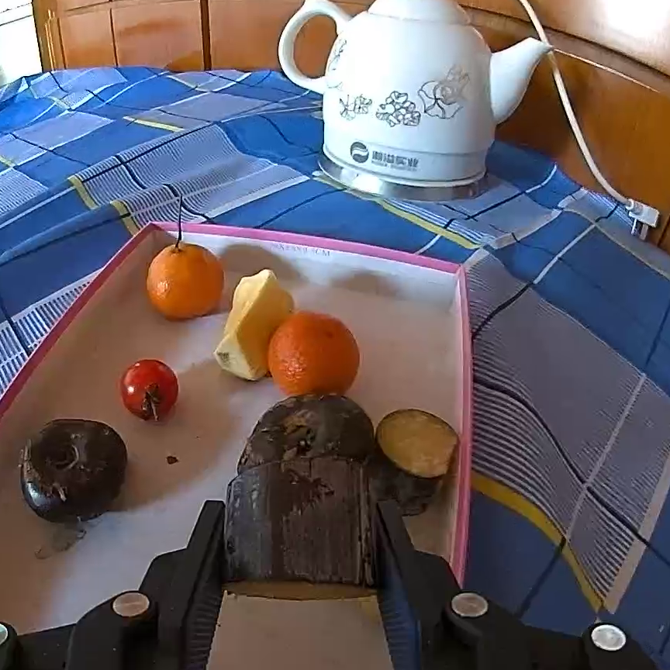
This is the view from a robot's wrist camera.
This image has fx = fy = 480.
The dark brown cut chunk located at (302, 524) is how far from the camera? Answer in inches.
3.7in.
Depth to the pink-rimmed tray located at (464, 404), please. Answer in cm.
18.1cm.
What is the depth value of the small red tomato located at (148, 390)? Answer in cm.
19.0cm.
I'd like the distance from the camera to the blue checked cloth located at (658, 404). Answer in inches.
8.8in.
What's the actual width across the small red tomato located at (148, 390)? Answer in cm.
2.6cm.
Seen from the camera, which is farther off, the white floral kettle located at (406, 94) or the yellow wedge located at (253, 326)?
The white floral kettle.
